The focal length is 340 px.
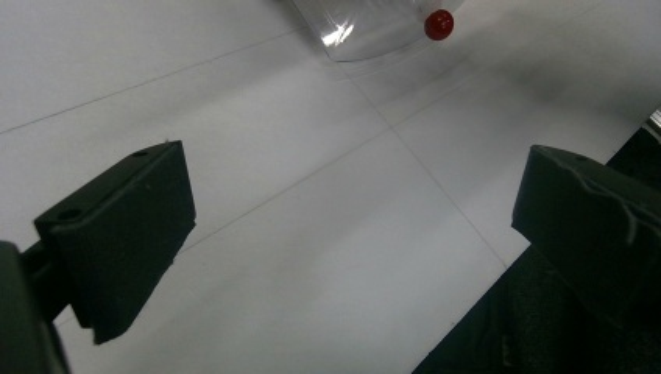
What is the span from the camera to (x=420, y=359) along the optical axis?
0.160 m

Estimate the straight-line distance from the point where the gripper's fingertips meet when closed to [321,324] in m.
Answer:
0.083

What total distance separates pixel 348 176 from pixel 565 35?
0.874 ft

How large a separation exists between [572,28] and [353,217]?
0.297 meters

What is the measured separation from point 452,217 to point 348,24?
152 mm

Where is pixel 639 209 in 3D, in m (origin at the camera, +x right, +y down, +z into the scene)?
(0.057, 0.004, 0.062)

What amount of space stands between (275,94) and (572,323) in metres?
0.214

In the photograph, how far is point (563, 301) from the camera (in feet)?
0.625

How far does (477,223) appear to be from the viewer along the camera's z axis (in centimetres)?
20.0

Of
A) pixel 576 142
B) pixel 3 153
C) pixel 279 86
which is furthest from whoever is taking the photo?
pixel 576 142

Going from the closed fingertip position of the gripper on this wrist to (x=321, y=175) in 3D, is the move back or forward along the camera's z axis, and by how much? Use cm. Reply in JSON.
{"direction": "forward", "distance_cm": 7.9}

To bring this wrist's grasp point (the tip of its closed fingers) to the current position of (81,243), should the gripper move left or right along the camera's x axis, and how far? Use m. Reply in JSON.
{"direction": "left", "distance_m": 0.046}

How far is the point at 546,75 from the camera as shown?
27.3 cm

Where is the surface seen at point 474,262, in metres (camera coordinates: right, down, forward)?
(0.081, 0.042, 0.189)

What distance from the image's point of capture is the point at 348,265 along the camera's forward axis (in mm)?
170

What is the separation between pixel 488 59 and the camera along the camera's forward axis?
262mm

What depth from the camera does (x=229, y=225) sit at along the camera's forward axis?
16.3 centimetres

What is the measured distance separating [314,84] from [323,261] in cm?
10.9

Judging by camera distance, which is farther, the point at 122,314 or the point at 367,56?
the point at 367,56

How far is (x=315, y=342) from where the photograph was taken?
0.497 feet

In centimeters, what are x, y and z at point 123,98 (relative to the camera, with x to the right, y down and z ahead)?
(-10.8, -4.6, 17.5)

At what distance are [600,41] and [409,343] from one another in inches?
13.32

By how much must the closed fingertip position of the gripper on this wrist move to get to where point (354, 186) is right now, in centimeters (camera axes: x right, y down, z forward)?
(0.9, 0.4, 8.1)

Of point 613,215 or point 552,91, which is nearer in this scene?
point 613,215

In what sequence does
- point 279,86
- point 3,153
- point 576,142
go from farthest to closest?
point 576,142 → point 279,86 → point 3,153

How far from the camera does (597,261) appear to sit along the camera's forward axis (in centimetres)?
7.0
